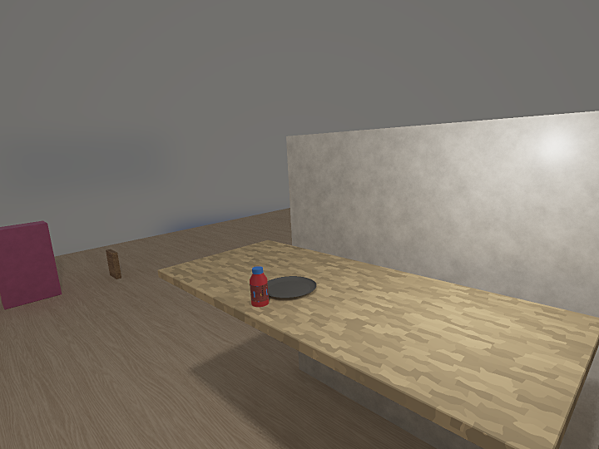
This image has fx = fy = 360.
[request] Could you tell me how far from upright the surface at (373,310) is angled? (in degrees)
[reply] 90
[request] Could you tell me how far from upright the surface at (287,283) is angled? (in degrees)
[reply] 88
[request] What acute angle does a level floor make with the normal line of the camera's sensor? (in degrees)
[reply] 12
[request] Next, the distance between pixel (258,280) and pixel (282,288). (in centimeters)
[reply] 14
